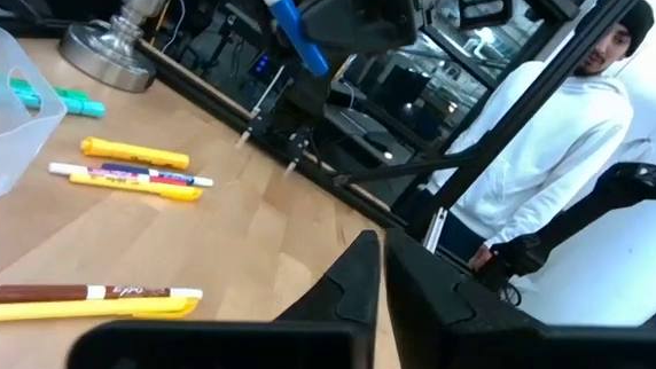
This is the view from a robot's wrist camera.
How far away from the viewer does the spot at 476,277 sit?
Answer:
Roughly 929 mm
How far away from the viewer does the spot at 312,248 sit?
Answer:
Roughly 542 mm
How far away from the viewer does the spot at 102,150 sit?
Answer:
Roughly 398 mm
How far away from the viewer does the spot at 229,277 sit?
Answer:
Roughly 377 mm
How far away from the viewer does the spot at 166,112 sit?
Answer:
Roughly 608 mm
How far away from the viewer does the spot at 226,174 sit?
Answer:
Roughly 560 mm
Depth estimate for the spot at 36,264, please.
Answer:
Roughly 261 mm
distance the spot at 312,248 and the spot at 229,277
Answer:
Roughly 181 mm
